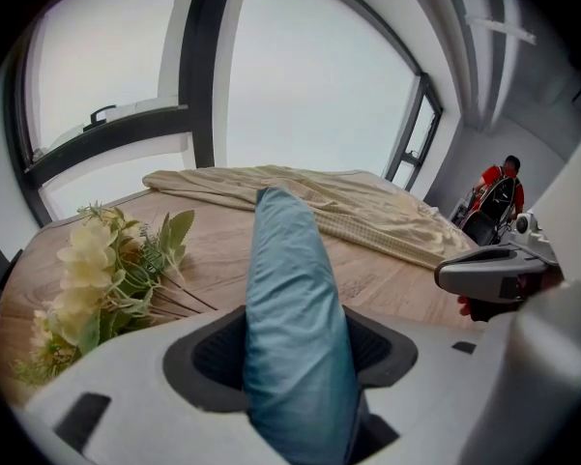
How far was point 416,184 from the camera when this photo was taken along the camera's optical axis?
1.75 m

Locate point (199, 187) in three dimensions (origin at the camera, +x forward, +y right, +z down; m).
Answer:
(0.261, -0.183, -0.092)

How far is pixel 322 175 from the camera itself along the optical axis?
43.4 cm

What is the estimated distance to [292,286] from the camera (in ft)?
0.29

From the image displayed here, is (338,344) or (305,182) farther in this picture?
(305,182)

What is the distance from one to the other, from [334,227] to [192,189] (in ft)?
0.91

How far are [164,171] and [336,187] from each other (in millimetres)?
431

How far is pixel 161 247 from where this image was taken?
0.363 feet

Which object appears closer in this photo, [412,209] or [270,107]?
[412,209]

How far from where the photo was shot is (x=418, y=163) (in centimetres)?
158.8

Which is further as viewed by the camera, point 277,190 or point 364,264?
point 364,264

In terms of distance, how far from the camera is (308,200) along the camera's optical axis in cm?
26.2

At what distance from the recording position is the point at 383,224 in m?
0.25

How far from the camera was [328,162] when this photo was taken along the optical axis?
0.94 meters

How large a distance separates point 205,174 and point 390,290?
400 mm

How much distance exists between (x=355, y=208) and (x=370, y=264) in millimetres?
134

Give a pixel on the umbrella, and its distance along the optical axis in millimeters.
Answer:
(292, 327), 77 millimeters

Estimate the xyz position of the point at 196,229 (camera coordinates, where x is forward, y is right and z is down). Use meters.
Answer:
(0.186, -0.132, -0.004)
